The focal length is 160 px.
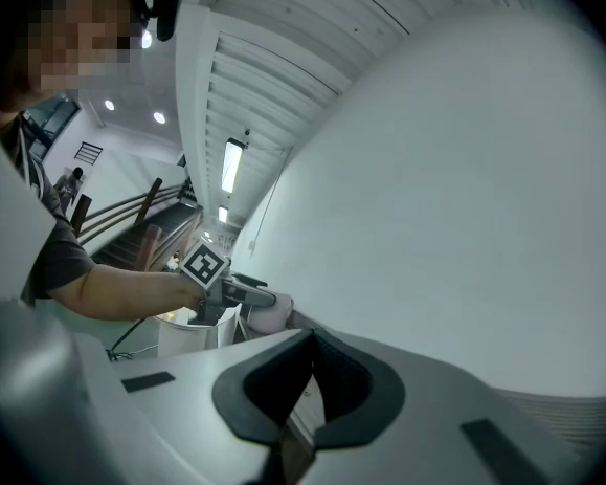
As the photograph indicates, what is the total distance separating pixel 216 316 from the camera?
279 millimetres

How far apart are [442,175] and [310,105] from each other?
1561 millimetres

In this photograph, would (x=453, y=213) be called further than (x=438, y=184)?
No

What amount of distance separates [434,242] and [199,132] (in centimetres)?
253.3

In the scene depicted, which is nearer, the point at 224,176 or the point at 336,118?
the point at 336,118

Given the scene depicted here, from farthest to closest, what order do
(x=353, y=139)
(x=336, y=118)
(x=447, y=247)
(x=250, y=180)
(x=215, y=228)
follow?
(x=215, y=228) → (x=250, y=180) → (x=336, y=118) → (x=353, y=139) → (x=447, y=247)

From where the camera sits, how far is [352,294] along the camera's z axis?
295mm

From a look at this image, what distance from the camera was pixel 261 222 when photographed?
1.573 meters

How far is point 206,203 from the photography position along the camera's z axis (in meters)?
3.890

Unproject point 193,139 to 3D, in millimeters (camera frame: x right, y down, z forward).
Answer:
(-1468, -1370, 1682)

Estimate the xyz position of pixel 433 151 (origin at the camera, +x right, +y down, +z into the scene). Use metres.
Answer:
(0.249, -0.180, 0.226)

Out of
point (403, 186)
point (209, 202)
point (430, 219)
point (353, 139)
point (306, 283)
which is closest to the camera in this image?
point (430, 219)

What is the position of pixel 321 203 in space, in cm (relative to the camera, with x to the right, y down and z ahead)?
(6.8, -14.1, 56.2)

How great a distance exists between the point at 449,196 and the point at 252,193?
335.7 centimetres

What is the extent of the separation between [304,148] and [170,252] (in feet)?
12.162

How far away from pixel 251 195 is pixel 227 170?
1.273 meters

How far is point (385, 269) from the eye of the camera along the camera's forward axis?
0.819 feet

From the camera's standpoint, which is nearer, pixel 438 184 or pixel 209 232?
pixel 438 184

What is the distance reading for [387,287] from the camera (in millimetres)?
234

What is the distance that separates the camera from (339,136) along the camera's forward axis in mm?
657

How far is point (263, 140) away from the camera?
1.784m

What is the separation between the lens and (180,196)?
522.7cm

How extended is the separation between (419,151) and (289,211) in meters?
0.696
